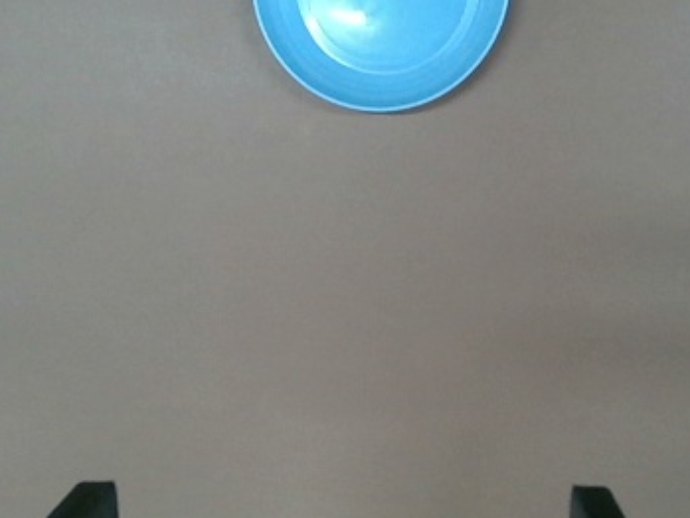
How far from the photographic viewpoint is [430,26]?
60.2 cm

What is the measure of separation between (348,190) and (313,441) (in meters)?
0.22

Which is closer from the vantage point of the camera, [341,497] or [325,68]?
[325,68]

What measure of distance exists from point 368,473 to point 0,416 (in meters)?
0.34

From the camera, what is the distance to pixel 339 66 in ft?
2.01

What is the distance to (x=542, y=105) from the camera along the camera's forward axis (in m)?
0.61

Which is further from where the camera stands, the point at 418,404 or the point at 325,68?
the point at 418,404

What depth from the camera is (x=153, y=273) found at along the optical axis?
671 mm

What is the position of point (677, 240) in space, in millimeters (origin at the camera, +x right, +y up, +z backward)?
(273, 15, -612)

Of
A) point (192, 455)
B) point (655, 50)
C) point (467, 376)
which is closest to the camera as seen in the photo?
point (655, 50)

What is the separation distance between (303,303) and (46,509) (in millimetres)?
313

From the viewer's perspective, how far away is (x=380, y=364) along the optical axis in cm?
66.2

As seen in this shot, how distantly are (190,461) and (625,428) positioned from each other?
0.38 m

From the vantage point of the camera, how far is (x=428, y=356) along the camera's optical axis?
2.150 feet

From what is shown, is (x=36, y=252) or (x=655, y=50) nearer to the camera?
(x=655, y=50)

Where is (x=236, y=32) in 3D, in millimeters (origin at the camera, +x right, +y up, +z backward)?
(-88, 184, -626)

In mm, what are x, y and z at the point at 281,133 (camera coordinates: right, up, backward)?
(-51, 104, -636)

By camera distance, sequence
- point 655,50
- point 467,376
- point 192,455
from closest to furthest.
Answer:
1. point 655,50
2. point 467,376
3. point 192,455

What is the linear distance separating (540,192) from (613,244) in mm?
74

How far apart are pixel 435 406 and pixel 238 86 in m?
0.32

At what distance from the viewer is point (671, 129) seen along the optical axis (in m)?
0.60

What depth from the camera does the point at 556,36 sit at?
596 millimetres

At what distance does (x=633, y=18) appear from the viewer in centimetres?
58.6
